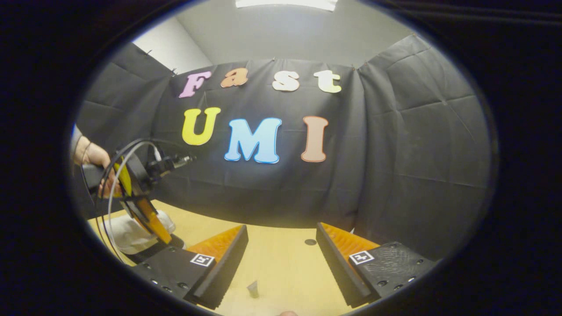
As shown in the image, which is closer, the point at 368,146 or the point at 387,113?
the point at 387,113

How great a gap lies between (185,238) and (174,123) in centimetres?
95.3

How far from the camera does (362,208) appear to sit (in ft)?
2.240

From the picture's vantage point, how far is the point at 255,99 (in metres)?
0.849

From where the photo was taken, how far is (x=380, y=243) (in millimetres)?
460

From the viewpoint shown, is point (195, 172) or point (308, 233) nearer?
point (308, 233)

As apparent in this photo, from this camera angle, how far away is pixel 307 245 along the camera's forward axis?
1.599ft

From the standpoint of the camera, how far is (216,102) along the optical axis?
864mm

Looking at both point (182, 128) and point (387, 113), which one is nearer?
point (387, 113)

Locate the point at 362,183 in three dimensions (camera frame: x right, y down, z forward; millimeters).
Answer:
(494, 151, 738)

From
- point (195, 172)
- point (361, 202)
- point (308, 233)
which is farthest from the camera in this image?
point (195, 172)

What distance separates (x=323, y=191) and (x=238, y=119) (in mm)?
739

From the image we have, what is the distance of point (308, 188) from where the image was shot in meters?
0.782

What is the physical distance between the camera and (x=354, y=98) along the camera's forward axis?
79.3 cm

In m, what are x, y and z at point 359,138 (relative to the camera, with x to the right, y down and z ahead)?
(0.489, -0.169, 0.764)

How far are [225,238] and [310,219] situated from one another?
76.0 cm

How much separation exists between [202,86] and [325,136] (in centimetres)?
110.5

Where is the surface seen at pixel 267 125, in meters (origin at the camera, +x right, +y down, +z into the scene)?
(-0.086, -0.250, 0.823)

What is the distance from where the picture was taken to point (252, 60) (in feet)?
2.968

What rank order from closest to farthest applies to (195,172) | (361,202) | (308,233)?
(308,233) < (361,202) < (195,172)

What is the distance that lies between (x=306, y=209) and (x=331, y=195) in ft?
0.581

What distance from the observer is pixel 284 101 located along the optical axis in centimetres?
83.7

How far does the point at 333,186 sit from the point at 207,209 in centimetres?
81.8
